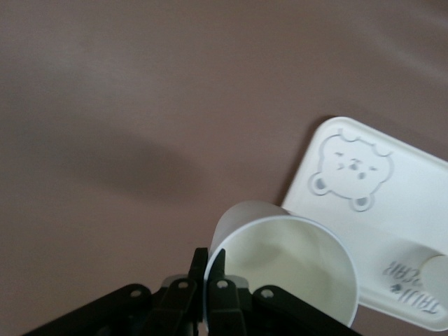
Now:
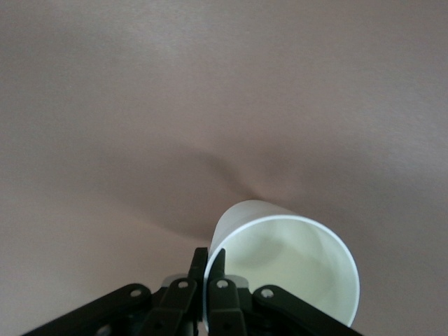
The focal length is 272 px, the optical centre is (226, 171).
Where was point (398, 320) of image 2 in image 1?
hidden
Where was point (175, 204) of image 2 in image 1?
[15, 256]
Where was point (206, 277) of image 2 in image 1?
on the gripper
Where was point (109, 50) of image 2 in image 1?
out of view
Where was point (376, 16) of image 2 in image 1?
[118, 143]
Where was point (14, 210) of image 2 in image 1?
out of view
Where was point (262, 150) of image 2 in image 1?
[67, 218]
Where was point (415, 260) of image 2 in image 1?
hidden
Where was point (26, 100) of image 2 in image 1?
out of view
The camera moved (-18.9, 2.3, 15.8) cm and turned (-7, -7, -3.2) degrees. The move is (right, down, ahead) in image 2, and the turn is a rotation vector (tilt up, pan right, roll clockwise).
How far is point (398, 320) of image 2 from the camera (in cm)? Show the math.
Match in image 1: hidden, so can't triangulate
Estimated depth ≈ 24.5 cm
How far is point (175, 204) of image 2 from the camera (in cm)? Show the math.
Match in image 1: (15, 256)
Lens distortion: small
With the camera's turn undone = (15, 256) rotated by (7, 7, 3.2) degrees = (65, 206)
Parallax in x = 65 - 175 = -110 px
Pixels from centre = 65 - 226 = -161 px
Depth = (focal length * move right - pixels from centre * move ahead) / parallax = (272 * (-18.9) - (-161) * 15.8) / (-110) = (-5140.8 - (-2543.8)) / (-110) = -2597 / (-110) = 23.6 cm
